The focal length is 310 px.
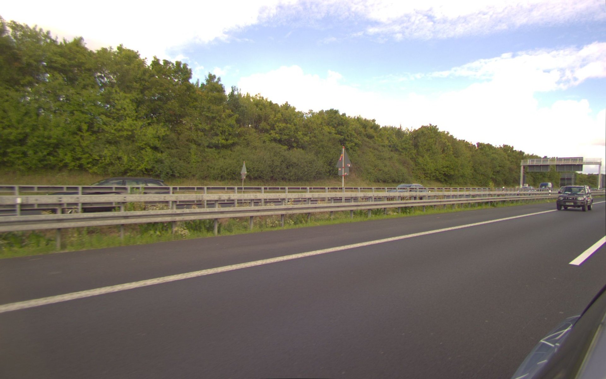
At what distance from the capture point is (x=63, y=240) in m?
7.60

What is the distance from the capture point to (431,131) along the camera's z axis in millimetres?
65802

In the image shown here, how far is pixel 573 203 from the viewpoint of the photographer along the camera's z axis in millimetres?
21327

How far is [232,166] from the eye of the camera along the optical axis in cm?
3296

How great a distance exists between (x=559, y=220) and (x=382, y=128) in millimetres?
53550

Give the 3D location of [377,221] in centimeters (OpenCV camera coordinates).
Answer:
(320, 140, 1268)

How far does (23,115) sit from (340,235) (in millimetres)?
25556

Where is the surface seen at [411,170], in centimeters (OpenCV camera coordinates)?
(2131, -286, 5920)

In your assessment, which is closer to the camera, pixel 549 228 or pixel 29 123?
pixel 549 228

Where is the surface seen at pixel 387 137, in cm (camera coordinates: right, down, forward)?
(1748, -921, 6215)

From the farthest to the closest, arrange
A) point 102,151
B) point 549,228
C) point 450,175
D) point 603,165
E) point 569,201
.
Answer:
point 603,165 → point 450,175 → point 102,151 → point 569,201 → point 549,228

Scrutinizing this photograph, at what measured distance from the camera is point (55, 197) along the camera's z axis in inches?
284

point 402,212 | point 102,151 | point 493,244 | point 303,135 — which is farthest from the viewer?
point 303,135

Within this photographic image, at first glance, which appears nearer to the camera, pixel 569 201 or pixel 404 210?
pixel 404 210

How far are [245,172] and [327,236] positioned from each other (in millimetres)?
20735

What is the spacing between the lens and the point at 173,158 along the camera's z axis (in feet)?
96.9

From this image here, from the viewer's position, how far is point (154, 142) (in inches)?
1105

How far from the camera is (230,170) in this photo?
3274 centimetres

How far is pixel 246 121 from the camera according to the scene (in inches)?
1503

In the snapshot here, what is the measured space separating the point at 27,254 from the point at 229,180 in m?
26.9

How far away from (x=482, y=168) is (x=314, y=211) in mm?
77789

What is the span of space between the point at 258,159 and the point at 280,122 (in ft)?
23.9

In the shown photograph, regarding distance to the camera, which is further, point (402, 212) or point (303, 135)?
point (303, 135)
